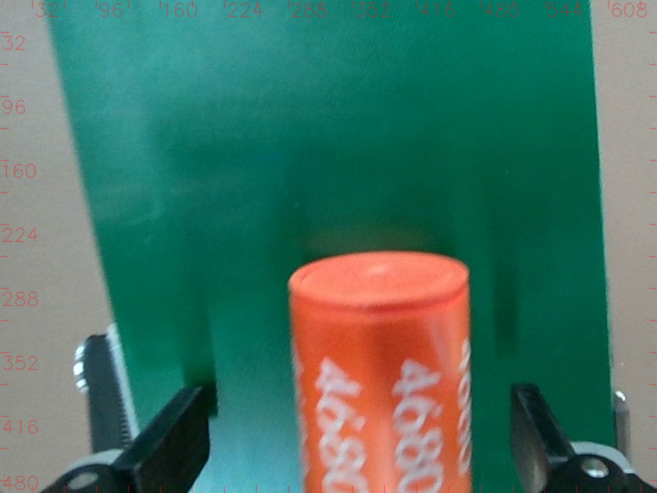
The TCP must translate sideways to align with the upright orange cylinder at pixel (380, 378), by 7 mm right.
